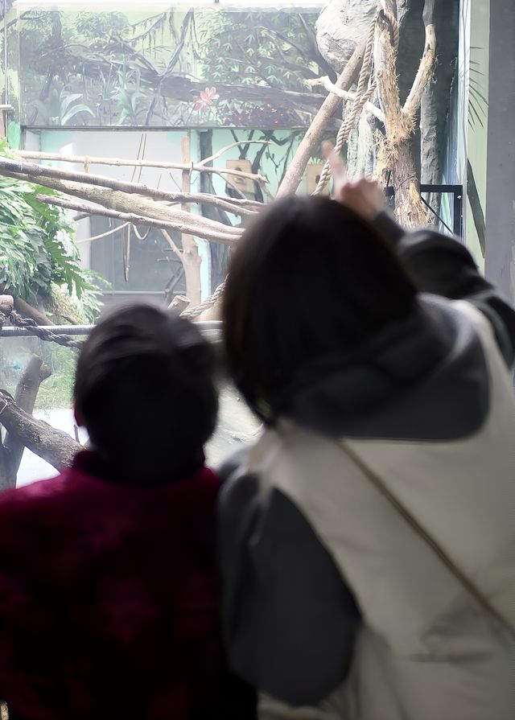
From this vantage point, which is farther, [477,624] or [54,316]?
[54,316]

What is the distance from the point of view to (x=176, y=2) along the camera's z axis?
27.6ft

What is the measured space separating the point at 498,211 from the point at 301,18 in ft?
23.3

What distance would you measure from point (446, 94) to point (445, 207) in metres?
0.70

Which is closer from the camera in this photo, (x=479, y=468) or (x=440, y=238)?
(x=479, y=468)

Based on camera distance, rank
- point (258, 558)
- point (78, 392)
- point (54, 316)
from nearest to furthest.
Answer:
point (258, 558) → point (78, 392) → point (54, 316)

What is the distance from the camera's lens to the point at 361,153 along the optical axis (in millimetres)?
6465

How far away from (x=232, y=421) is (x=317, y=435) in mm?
6019

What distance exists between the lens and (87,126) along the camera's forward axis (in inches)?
332

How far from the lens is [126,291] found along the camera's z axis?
8.59 metres

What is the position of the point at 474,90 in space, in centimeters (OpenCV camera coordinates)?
(69, -86, 245)

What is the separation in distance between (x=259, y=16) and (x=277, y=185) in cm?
179

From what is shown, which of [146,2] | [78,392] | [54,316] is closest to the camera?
[78,392]

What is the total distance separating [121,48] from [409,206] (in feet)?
20.3

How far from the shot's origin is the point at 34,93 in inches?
329

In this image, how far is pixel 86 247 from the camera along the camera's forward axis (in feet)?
28.6

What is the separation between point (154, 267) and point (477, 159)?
257 inches

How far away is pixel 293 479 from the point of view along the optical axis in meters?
0.49

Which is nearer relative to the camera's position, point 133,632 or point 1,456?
point 133,632

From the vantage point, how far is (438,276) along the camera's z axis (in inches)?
27.5

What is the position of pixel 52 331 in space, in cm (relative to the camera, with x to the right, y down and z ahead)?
(-85, -12, 317)

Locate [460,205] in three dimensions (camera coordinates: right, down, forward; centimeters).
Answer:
(58, -44, 218)

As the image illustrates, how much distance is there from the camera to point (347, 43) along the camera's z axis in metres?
7.33
